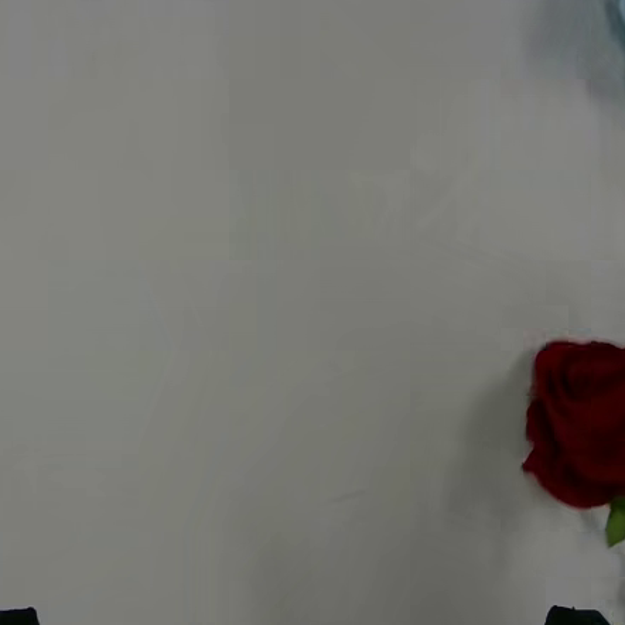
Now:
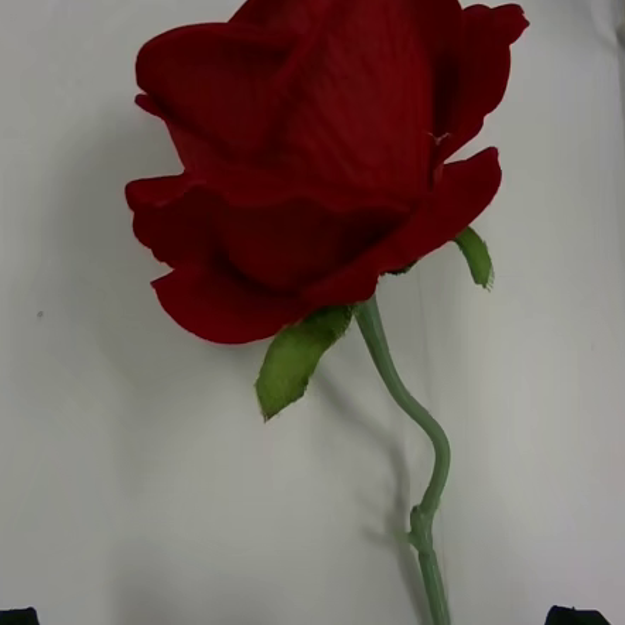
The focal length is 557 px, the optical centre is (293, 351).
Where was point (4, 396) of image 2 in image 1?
[446, 514]
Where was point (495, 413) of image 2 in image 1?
out of view
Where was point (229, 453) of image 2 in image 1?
[543, 545]
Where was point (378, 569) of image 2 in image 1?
[617, 614]
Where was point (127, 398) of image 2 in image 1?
[498, 515]
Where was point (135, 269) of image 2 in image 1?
[502, 450]
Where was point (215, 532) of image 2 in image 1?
[536, 587]
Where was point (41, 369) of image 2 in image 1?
[461, 501]
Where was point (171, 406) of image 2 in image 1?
[517, 520]
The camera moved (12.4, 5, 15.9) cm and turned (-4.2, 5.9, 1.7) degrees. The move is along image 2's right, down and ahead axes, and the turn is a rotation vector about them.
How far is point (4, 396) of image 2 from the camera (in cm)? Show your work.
Same point in image 1: (446, 514)
Lens distortion: small
Corrected for the turn = (446, 514) rotated by (4.2, -5.9, -1.7) degrees = (388, 464)
Parallax in x = 388 - 4 = 384 px
Pixels from centre = 388 - 293 = 95 px
Depth = (focal length × move right - pixels from centre × move ahead) / parallax = (557 × 12.4 - 95 × 15.9) / 384 = (6906.8 - 1510.5) / 384 = 5396.3 / 384 = 14.1 cm
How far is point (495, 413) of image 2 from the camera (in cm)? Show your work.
Same point in image 1: out of view, so can't triangulate
Estimated depth ≈ 18.5 cm
